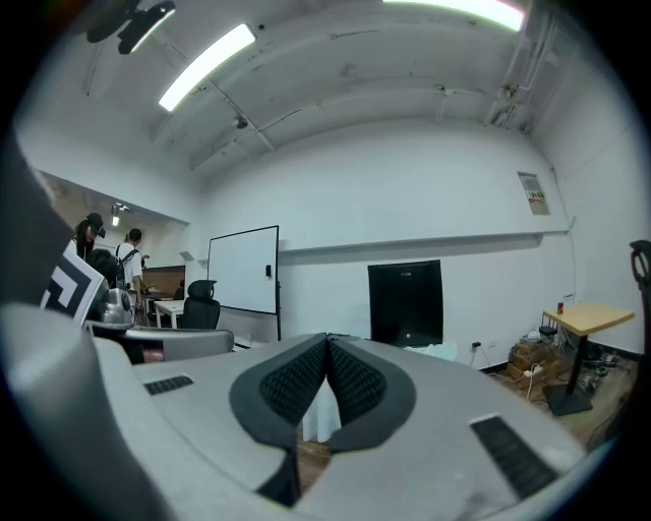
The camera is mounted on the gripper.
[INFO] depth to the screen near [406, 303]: 29.6in
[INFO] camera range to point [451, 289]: 46.8in
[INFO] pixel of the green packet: not in view
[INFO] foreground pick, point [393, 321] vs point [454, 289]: point [393, 321]
